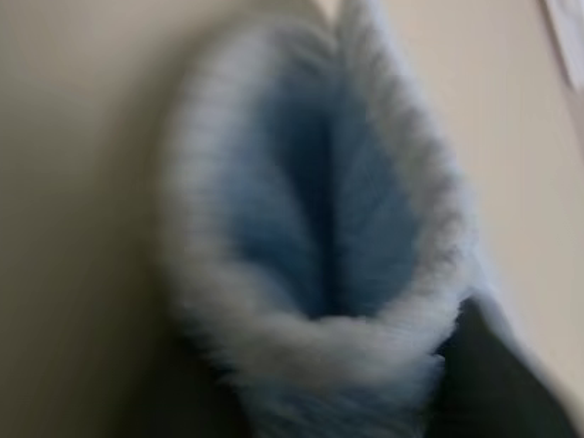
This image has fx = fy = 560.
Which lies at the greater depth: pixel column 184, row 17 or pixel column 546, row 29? Pixel column 546, row 29
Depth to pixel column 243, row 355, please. 0.065 m
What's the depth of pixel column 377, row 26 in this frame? 0.093 m
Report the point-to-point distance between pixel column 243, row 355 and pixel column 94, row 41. 0.046 m
